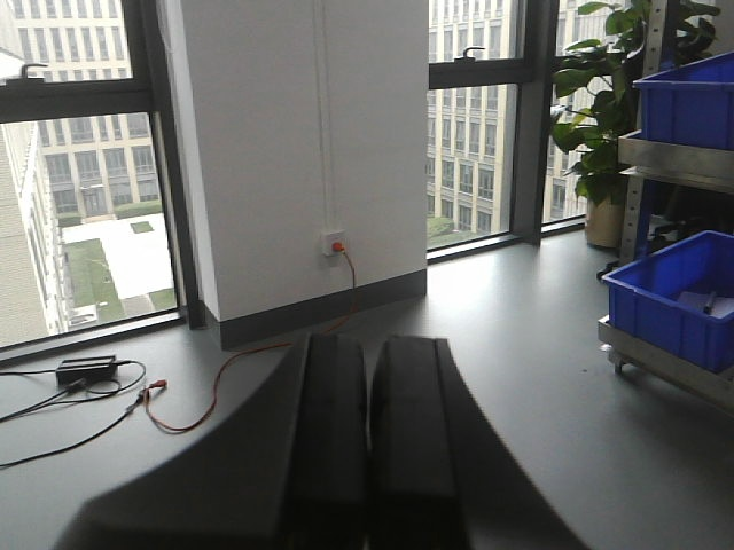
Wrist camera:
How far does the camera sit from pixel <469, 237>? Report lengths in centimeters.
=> Roughly 292.0 cm.
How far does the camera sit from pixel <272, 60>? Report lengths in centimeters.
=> Roughly 185.9 cm.
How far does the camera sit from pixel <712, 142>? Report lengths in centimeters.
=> Roughly 136.1 cm.
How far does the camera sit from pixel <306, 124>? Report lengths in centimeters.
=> Roughly 197.5 cm.
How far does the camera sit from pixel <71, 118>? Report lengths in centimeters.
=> Roughly 187.6 cm.
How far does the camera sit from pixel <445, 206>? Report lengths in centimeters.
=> Roughly 279.0 cm.
